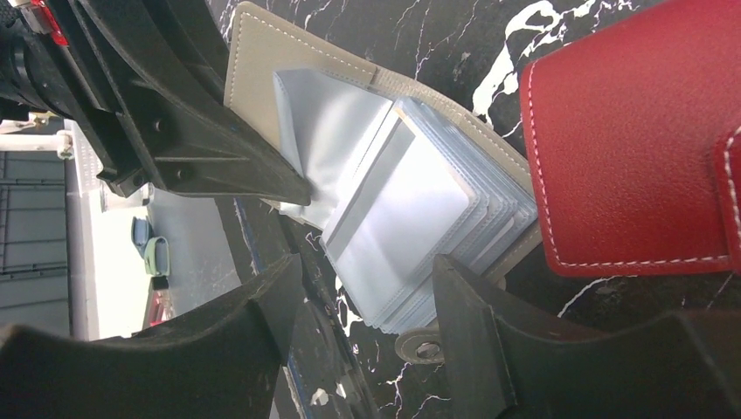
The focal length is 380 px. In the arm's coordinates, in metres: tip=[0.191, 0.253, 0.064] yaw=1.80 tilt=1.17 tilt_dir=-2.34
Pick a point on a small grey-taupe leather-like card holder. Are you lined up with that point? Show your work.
Small grey-taupe leather-like card holder: at (262, 62)
Spot straight below the gripper: (400, 258)
Offset right in the picture ≈ -0.029 m
Offset up in the picture ≈ 0.082 m
Picture right, in the arm's axes = (cos(yaw), sin(yaw)) = (cos(1.80), sin(1.80)) = (-0.227, 0.974)
Picture up, in the arm's axes = (-sin(yaw), cos(yaw)) = (-0.974, -0.227)
Move = offset right × picture right + offset up × picture up = -0.029 × (-0.227, 0.974) + 0.082 × (-0.974, -0.227) = (-0.073, -0.047) m
New position = tip + move = (0.191, 0.253) + (-0.073, -0.047) = (0.118, 0.206) m
Distance to move = √((-0.073)² + (-0.047)²) = 0.087 m
Lined up (within 0.02 m)? 0.087 ≥ 0.02, so no
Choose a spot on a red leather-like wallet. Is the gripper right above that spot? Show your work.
Red leather-like wallet: at (628, 148)
Spot straight below the gripper: (400, 258)
Offset right in the picture ≈ 0.085 m
Offset up in the picture ≈ 0.035 m
Picture right, in the arm's axes = (cos(yaw), sin(yaw)) = (cos(1.80), sin(1.80)) = (-0.227, 0.974)
Picture up, in the arm's axes = (-sin(yaw), cos(yaw)) = (-0.974, -0.227)
Move = offset right × picture right + offset up × picture up = 0.085 × (-0.227, 0.974) + 0.035 × (-0.974, -0.227) = (-0.053, 0.075) m
New position = tip + move = (0.191, 0.253) + (-0.053, 0.075) = (0.138, 0.328) m
Distance to move = √((-0.053)² + 0.075²) = 0.092 m
Lined up (within 0.02 m)? 0.092 ≥ 0.02, so no
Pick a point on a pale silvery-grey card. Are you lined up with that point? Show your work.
Pale silvery-grey card: at (402, 218)
Spot straight below the gripper: (400, 258)
Offset right in the picture ≈ 0.003 m
Offset up in the picture ≈ 0.018 m
Picture right, in the arm's axes = (cos(yaw), sin(yaw)) = (cos(1.80), sin(1.80)) = (-0.227, 0.974)
Picture up, in the arm's axes = (-sin(yaw), cos(yaw)) = (-0.974, -0.227)
Move = offset right × picture right + offset up × picture up = 0.003 × (-0.227, 0.974) + 0.018 × (-0.974, -0.227) = (-0.018, -0.001) m
New position = tip + move = (0.191, 0.253) + (-0.018, -0.001) = (0.173, 0.252) m
Distance to move = √((-0.018)² + (-0.001)²) = 0.018 m
Lined up (within 0.02 m)? 0.018 < 0.02, so yes
